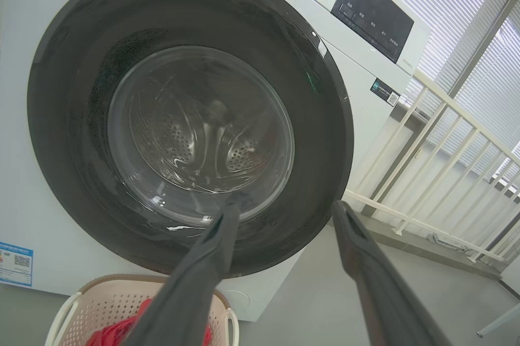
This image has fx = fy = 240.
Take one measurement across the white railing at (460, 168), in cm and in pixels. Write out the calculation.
True span ≈ 93.7 cm
Opposite edges: (408, 229), (491, 133)
Span in pixels = √((491 − 408)² + (229 − 133)²) = 127 px
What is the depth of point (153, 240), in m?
0.43
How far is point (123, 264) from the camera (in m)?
0.48
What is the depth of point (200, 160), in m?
0.46
